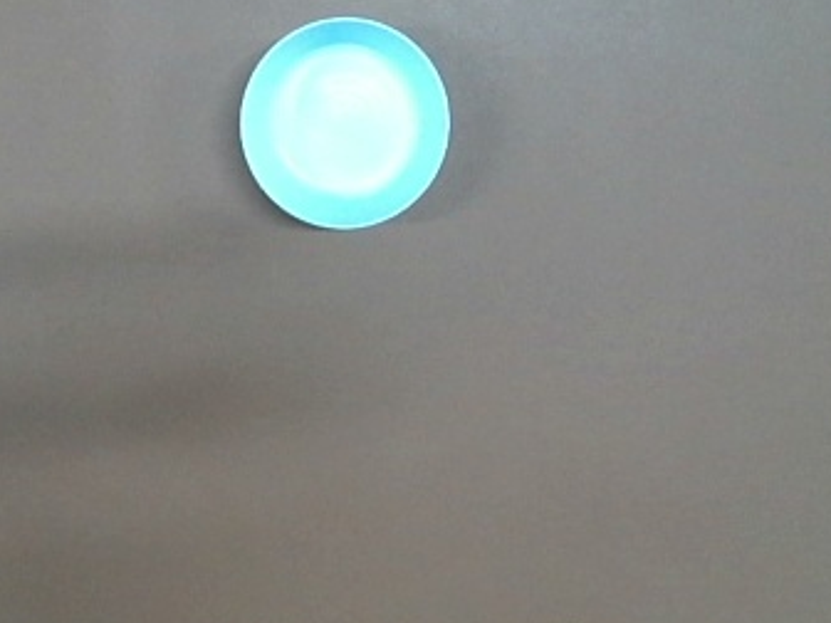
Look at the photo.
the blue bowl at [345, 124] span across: 13 cm
